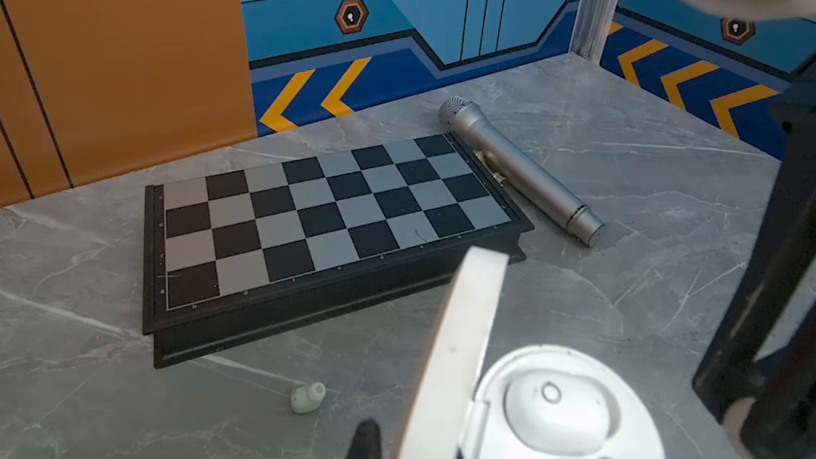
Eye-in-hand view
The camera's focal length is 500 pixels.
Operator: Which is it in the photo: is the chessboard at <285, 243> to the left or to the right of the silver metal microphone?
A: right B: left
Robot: B
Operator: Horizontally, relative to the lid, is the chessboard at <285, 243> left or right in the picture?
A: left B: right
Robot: A
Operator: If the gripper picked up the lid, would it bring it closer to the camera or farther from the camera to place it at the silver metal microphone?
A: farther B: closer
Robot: A
